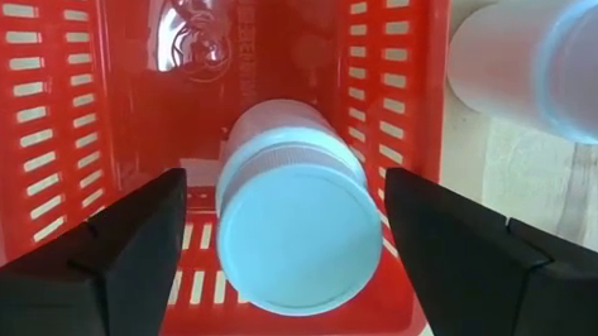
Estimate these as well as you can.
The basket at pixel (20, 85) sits 7.9 centimetres from the gripper's fingertips.
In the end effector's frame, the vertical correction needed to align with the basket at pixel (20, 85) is 2.5 centimetres up.
